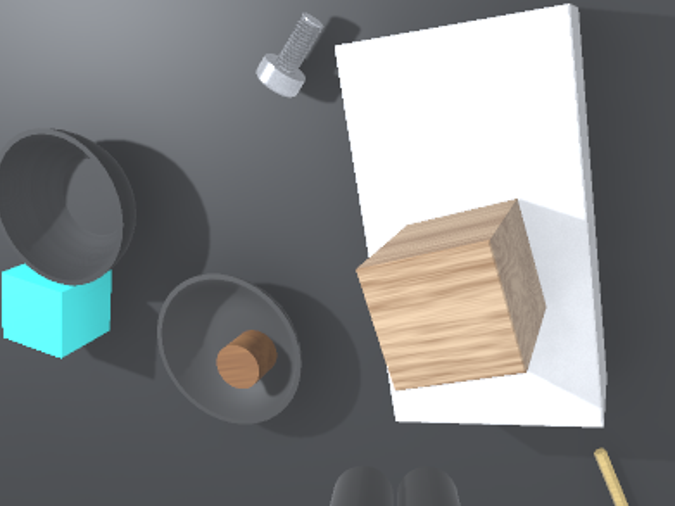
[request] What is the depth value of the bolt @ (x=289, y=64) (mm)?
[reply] 343 millimetres
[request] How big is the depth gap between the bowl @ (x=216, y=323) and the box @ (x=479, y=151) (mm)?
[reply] 134 millimetres
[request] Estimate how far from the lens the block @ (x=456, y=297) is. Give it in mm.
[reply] 237 millimetres
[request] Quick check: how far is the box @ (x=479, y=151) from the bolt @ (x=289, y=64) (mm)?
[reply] 111 millimetres
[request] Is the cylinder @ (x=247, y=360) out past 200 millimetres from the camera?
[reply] yes
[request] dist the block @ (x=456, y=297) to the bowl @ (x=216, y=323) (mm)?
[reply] 216 millimetres
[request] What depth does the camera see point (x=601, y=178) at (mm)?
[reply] 317 millimetres
